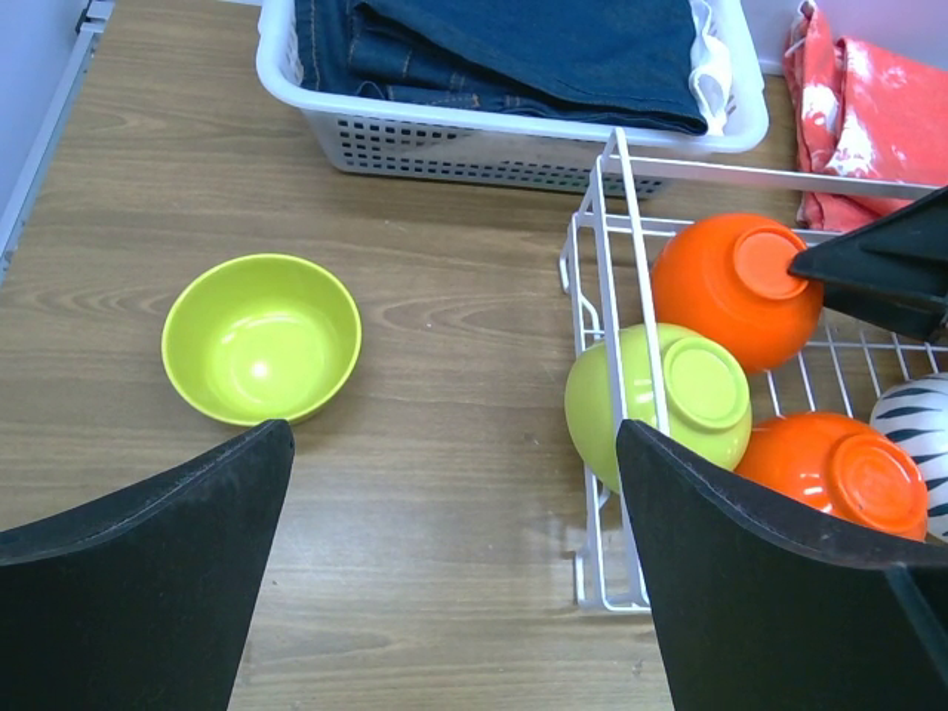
Give the horizontal offset in the image from the fingertips to the dish rack near 864,359. In centimetres, please. Round it. Leave out the unit. Count right as positive. 32
Estimate the straight-line distance from the gripper tips to the lime green bowl near 261,339. In centimetres, please. Round it. Leave out the unit. 27
how far till the fingertips are even with the dish rack near 864,359
In centimetres, please. Round it. Leave out the unit. 22
